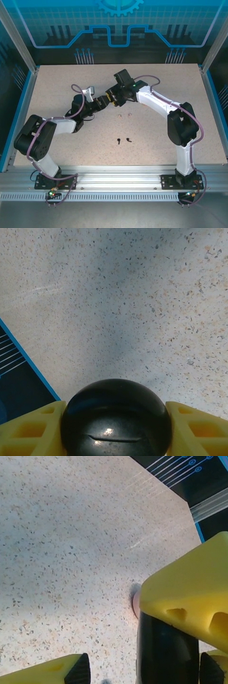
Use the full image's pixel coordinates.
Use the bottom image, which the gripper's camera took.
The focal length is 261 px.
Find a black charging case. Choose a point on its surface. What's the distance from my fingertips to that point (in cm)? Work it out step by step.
Where the fingertips would meet: at (145, 668), depth ≈ 9.3 cm
Black charging case: at (166, 676), depth ≈ 8.2 cm
Forward = object depth - fingertip depth = 8.2 - 9.3 = -1.1 cm
Right of the fingertips ≈ 0.7 cm
Down from the fingertips ≈ -0.1 cm
Distance = √(forward² + right² + down²) = √((-1.1)² + 0.7² + (-0.1)²) = 1.3 cm
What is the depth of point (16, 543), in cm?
23.1
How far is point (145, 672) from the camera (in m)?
0.084
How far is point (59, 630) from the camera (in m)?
0.234
